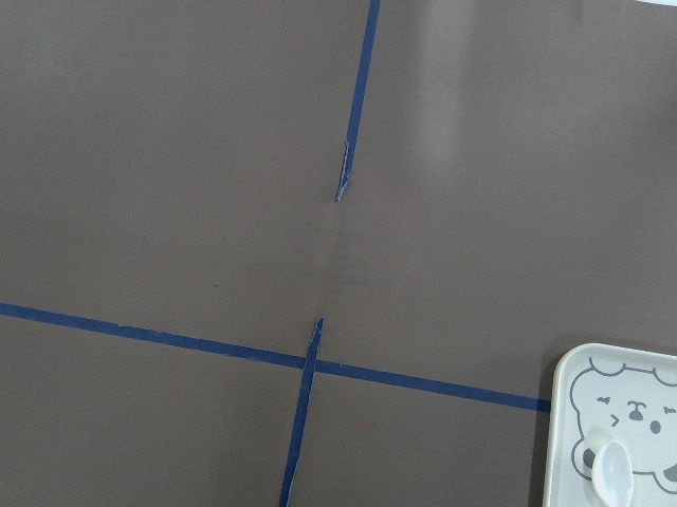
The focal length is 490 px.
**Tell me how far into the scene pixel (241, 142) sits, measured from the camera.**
0.455 m

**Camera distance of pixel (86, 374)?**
0.416 m

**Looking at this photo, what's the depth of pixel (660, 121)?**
0.461 m

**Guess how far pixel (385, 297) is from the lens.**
0.430 m

